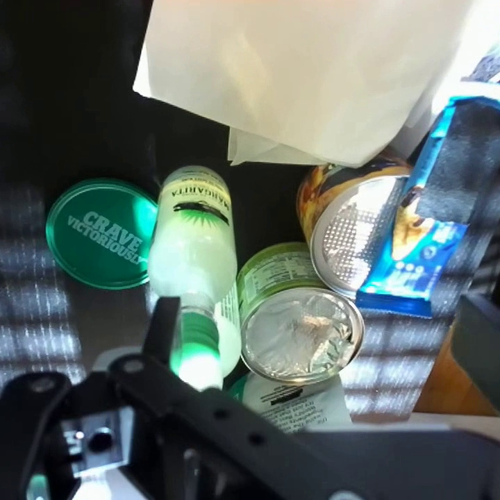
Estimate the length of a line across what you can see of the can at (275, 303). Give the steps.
Physical size ≈ 10.2 cm
Edges: (244, 264), (332, 376)
Size in pixels = √((332 − 244)² + (376 − 264)²) = 142 px
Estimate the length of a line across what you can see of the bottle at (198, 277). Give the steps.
Physical size ≈ 4.4 cm
Edges: (149, 279), (235, 276)
Size in pixels = √((235 − 149)² + (279 − 276)²) = 86 px
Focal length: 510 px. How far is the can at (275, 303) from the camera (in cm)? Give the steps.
Distance = focal length × physical size / size in pixels = 510 × 10.2 / 142 = 36.6 cm
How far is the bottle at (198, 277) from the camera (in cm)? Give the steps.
Distance = focal length × physical size / size in pixels = 510 × 4.4 / 86 = 26.1 cm
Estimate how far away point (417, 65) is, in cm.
29.4
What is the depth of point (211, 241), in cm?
26.0
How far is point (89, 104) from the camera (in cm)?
32.7
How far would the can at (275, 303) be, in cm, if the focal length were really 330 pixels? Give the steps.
Distance = focal length × physical size / size in pixels = 330 × 10.2 / 142 = 23.7 cm
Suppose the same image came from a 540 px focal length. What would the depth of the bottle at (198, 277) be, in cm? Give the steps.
Distance = focal length × physical size / size in pixels = 540 × 4.4 / 86 = 27.6 cm
